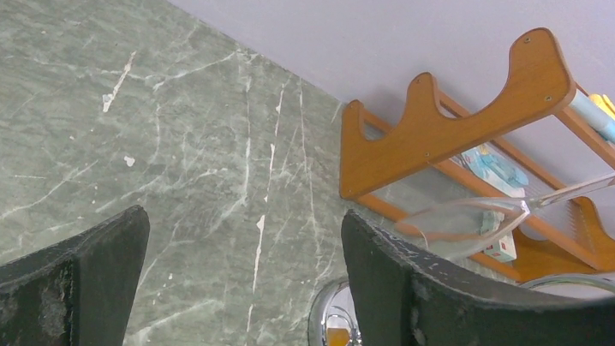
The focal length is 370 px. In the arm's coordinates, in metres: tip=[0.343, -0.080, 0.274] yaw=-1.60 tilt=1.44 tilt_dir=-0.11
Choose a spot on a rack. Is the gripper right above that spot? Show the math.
Rack: at (382, 160)
Spot straight below the gripper: (104, 309)
Offset right in the picture ≈ 0.312 m
Offset up in the picture ≈ 0.216 m
Picture right, in the arm's axes = (cos(yaw), sin(yaw)) = (cos(-1.60), sin(-1.60)) = (-0.029, -1.000)
Picture up, in the arm's axes = (-sin(yaw), cos(yaw)) = (1.000, -0.029)
Move = offset right × picture right + offset up × picture up = 0.312 × (-0.029, -1.000) + 0.216 × (1.000, -0.029) = (0.207, -0.318) m
New position = tip + move = (0.343, -0.080) + (0.207, -0.318) = (0.550, -0.398) m
Length of the move = √(0.207² + (-0.318)²) = 0.379 m
Lined up (within 0.02 m)? 0.379 ≥ 0.02, so no
